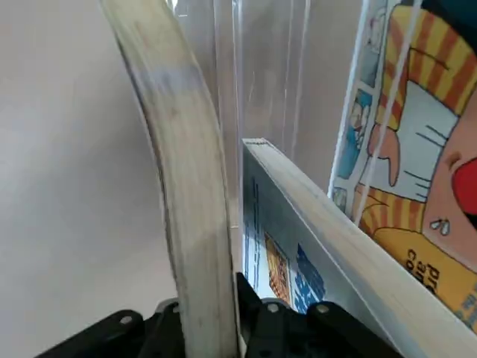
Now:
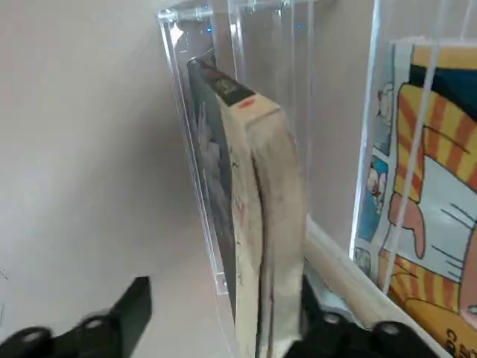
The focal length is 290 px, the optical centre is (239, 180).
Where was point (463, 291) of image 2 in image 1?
[427, 209]
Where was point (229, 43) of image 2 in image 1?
out of view
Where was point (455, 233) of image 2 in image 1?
[427, 154]
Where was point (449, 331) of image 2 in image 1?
[409, 251]
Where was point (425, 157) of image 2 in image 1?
[408, 82]
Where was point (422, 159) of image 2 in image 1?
[405, 84]
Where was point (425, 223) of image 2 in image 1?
[401, 149]
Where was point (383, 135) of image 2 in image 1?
[370, 65]
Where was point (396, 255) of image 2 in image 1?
[370, 187]
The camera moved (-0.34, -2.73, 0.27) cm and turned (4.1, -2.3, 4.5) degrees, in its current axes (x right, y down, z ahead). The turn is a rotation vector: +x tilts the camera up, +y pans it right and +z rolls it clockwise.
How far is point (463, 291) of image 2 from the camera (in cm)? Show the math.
Match in image 1: (427, 209)
Lens distortion: small
Without the rotation = (427, 209) rotated by (-4.1, 2.3, -4.5) degrees = (448, 215)
Disparity in y = 215 - 291 = -76 px
Pixels from centre = 215 - 180 = 35 px
Depth = (focal length × move down - pixels from centre × move ahead) / disparity = (290 × (-2.73) - 35 × 0.27) / (-76) = (-791.7 - 9.45) / (-76) = -801.15 / (-76) = 10.5 cm
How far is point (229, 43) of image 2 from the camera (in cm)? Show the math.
Match in image 1: out of view, so can't triangulate
Depth ≈ 26.3 cm
